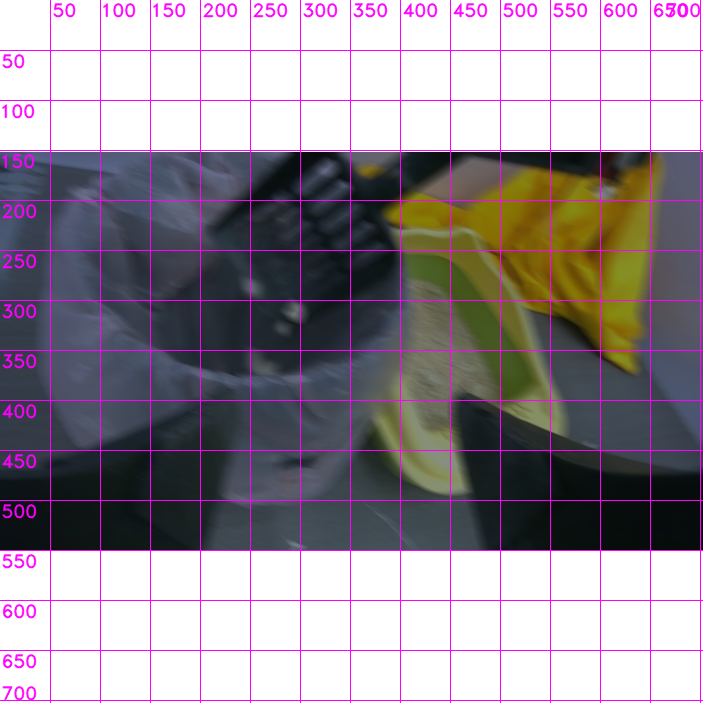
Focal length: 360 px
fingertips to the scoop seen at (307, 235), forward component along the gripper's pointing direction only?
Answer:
~13.8cm.
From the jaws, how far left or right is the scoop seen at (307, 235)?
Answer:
Left 2.7cm.
